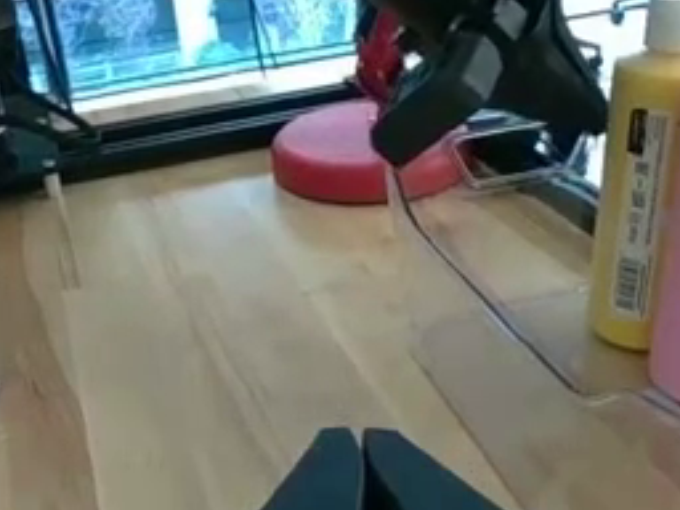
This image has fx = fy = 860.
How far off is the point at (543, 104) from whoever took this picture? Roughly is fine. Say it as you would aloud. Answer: Three hundred ninety-eight millimetres.
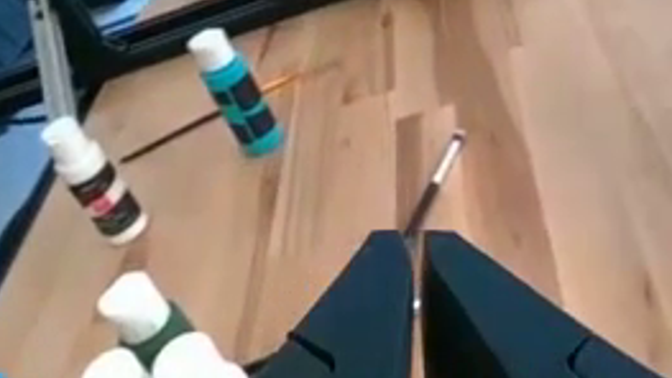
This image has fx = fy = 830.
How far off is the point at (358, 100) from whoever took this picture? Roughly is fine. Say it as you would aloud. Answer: Six hundred thirty-five millimetres.
